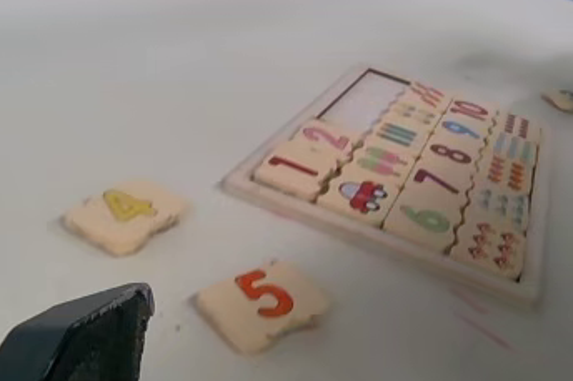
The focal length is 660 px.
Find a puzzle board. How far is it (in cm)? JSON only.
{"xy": [430, 177], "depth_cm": 30.3}
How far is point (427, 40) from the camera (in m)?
0.51
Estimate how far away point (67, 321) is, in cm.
7.8
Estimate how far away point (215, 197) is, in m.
0.25
